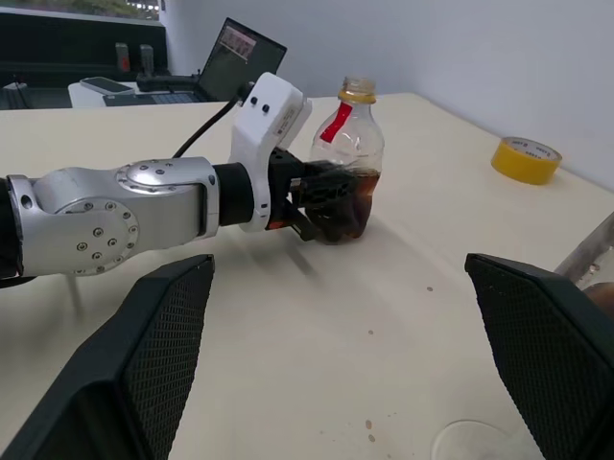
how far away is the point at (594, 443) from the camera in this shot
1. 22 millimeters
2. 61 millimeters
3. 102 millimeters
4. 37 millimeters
2. 61 millimeters
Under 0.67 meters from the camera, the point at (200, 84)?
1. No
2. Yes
1. No
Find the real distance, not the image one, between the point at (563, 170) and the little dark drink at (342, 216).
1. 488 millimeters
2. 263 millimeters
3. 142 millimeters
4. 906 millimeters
1. 488 millimeters
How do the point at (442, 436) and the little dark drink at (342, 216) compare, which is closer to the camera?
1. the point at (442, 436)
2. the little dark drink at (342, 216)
1. the point at (442, 436)
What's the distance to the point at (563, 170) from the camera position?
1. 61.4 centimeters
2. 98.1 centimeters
1. 61.4 centimeters
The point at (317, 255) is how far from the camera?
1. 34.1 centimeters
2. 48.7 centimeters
1. 34.1 centimeters
